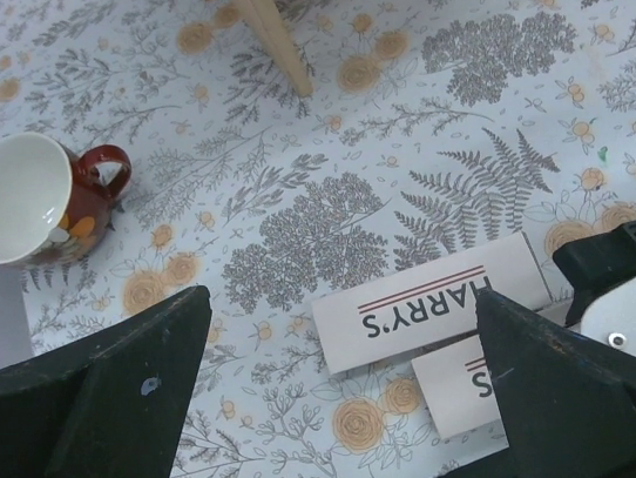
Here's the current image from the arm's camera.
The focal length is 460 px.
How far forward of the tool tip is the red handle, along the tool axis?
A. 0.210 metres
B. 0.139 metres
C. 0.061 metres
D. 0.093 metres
A.
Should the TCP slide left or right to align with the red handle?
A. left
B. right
A.
